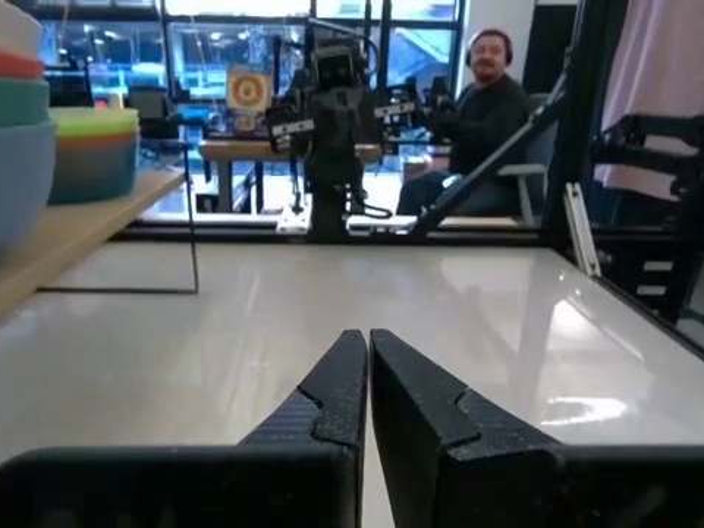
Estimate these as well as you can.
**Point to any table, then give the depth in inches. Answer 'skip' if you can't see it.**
<436, 316>, 22.1 inches

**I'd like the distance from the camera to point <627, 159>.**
38.0 inches

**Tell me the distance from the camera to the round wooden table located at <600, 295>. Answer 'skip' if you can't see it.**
skip

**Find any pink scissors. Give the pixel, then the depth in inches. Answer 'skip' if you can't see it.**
skip

